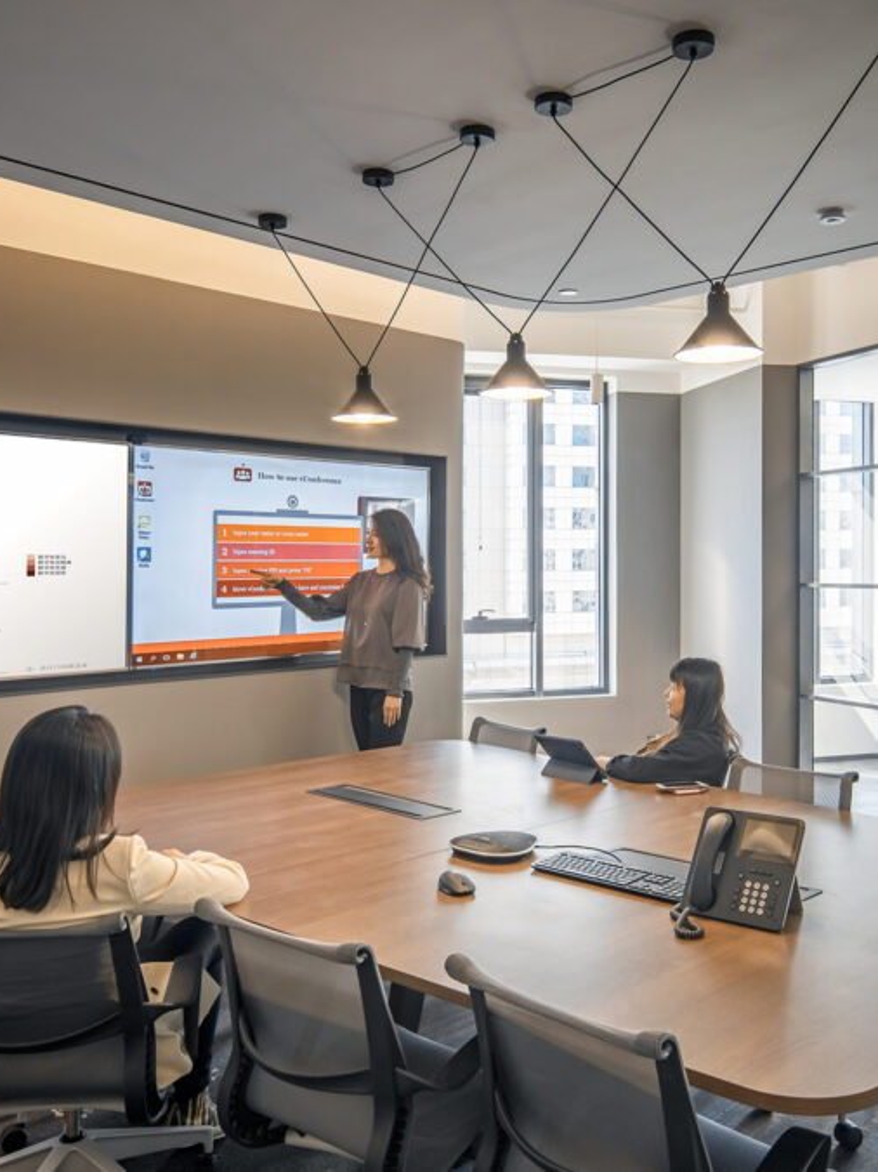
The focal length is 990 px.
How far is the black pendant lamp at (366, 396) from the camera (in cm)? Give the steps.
Opposite edges: (331, 418), (397, 418)
Real span across the line of sight ≈ 27.7 cm
Apparent span = 397 − 331 = 66 px
Distance from the camera = focal length × real span / apparent span = 990 × 27.7 / 66 = 415.5 cm
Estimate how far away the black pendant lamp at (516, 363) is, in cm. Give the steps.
Opposite edges: (480, 391), (548, 391)
Real span across the line of sight ≈ 26.6 cm
Apparent span = 548 − 480 = 68 px
Distance from the camera = focal length × real span / apparent span = 990 × 26.6 / 68 = 387.3 cm
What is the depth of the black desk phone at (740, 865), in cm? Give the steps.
Opposite edges: (739, 810), (739, 926)
Real span across the line of sight ≈ 24.5 cm
Apparent span = 926 − 810 = 116 px
Distance from the camera = focal length × real span / apparent span = 990 × 24.5 / 116 = 209.1 cm
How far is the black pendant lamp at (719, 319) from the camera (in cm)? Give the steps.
Opposite edges: (674, 354), (762, 354)
Real span across the line of sight ≈ 27.9 cm
Apparent span = 762 − 674 = 88 px
Distance from the camera = focal length × real span / apparent span = 990 × 27.9 / 88 = 313.9 cm
